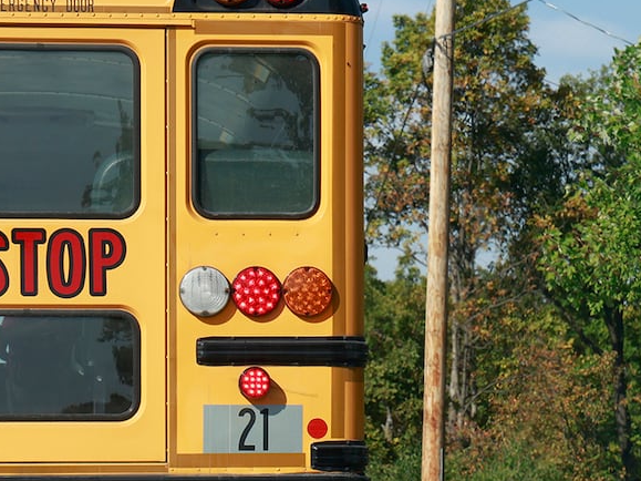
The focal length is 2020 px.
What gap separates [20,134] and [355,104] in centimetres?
154

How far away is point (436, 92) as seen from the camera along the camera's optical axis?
76.4 ft

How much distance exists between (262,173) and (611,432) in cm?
4390

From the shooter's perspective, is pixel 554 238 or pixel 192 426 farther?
pixel 554 238

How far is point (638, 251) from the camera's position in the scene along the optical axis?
27.5m

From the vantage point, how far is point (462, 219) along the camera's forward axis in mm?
44725

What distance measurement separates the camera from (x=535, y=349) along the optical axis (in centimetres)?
4504

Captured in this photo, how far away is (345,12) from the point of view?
936 centimetres

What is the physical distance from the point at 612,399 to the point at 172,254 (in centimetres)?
4163

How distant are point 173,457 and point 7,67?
1.91 m

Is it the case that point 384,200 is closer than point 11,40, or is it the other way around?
point 11,40

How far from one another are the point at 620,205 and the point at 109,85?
1922 centimetres

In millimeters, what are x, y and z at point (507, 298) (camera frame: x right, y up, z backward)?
(4282, -1330, -46046)

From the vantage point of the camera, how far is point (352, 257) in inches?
364

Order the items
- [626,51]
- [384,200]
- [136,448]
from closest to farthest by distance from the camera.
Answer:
[136,448] < [626,51] < [384,200]

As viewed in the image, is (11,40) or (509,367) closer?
(11,40)

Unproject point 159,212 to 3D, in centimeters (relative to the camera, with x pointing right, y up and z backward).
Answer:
(-72, 13, -913)

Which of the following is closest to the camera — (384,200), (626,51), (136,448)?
(136,448)

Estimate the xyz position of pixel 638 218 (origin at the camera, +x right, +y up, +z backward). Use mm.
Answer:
(4281, 291, -27133)

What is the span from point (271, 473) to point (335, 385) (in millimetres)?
495

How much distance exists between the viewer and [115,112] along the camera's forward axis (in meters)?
9.20

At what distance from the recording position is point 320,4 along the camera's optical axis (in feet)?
30.6

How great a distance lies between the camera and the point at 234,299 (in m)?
9.10
